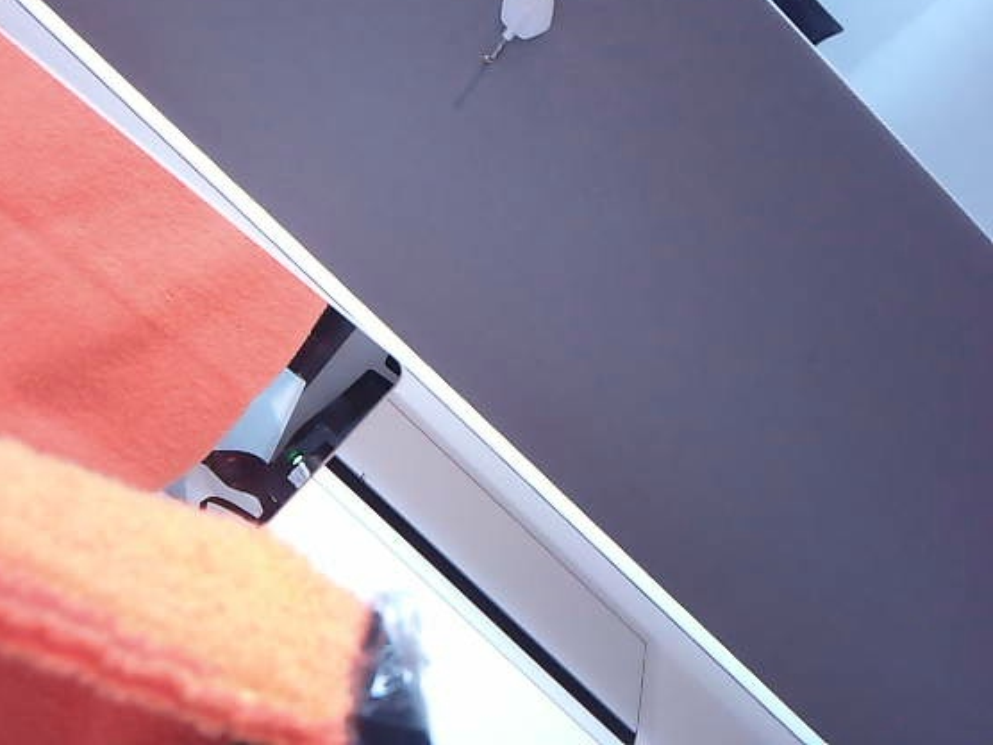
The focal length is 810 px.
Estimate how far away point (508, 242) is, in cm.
53.9
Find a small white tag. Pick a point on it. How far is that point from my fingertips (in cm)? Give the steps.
Where the fingertips would meet: pixel (355, 629), depth ≈ 9.6 cm
Small white tag: pixel (527, 9), depth ≈ 46.6 cm
Forward = object depth - fingertip depth = 46.6 - 9.6 = 37.0 cm
Right of the fingertips ≈ 6.4 cm
Down from the fingertips ≈ -21.1 cm
Distance = √(forward² + right² + down²) = √(37.0² + 6.4² + (-21.1)²) = 43.1 cm
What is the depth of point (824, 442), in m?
0.541
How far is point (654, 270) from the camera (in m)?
0.519
